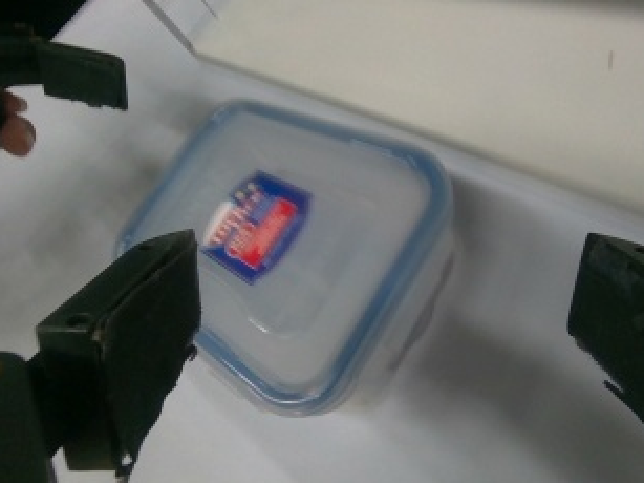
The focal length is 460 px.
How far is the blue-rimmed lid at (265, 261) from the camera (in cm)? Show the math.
Real size ≈ 9.0 cm
Endpoints: (207, 356), (348, 129)
Size in pixels = sqrt((348 - 207)^2 + (356 - 129)^2) = 267 px
Distance from the camera = focal length * real size / size in pixels = 460 * 9.0 / 267 = 15.5 cm
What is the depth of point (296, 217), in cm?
15.3
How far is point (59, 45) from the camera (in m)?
0.209
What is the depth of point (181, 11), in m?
0.348
